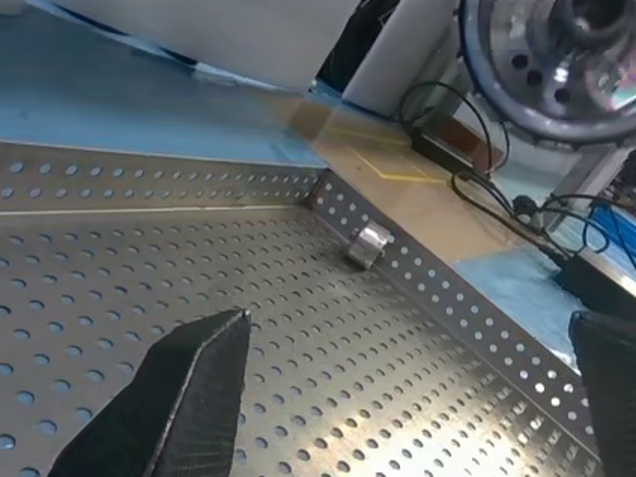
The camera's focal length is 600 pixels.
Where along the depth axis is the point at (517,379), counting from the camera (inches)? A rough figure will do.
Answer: around 17 in
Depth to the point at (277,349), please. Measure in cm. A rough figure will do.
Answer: around 31 cm
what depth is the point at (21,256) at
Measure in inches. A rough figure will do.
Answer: around 11 in
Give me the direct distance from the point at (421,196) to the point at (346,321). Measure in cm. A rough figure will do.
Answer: around 41 cm
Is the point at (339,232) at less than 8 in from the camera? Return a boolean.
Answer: false
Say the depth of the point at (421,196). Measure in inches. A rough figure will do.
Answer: around 30 in
